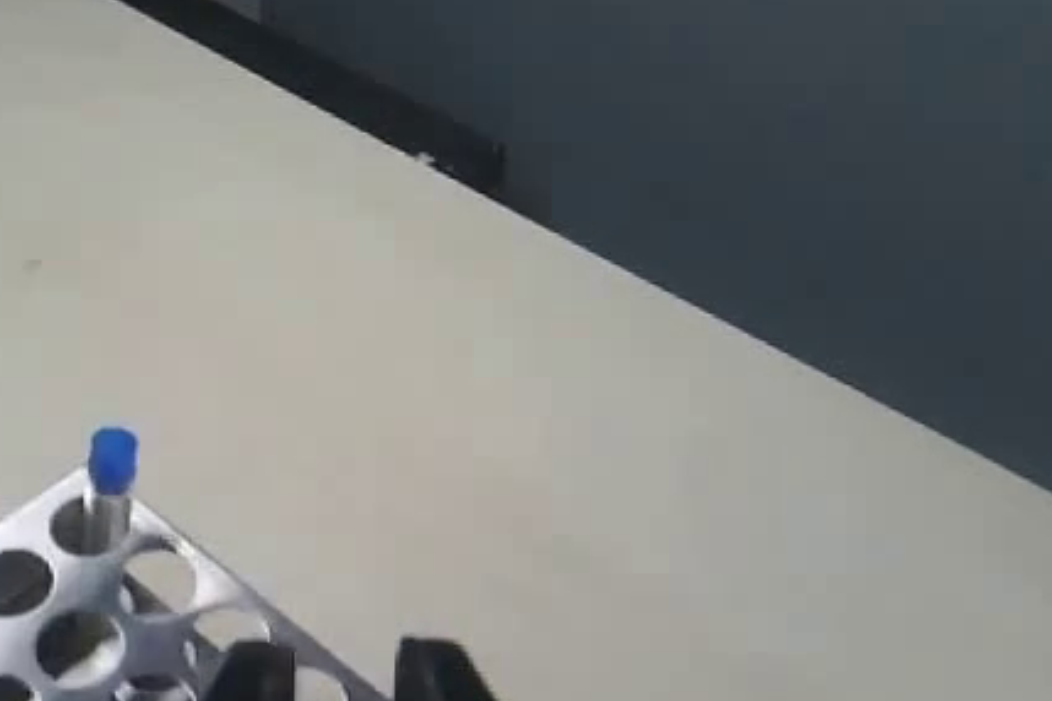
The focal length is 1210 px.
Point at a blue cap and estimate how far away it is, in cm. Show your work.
Location: (114, 444)
Opposite edges: (112, 427), (112, 493)
Apparent size = 493 - 427 = 66 px
Actual size ~ 1.7 cm
Depth = focal length * actual size / apparent size = 1210 * 1.7 / 66 = 31.2 cm
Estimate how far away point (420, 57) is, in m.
1.01
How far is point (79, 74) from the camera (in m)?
0.67
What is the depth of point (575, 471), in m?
0.48
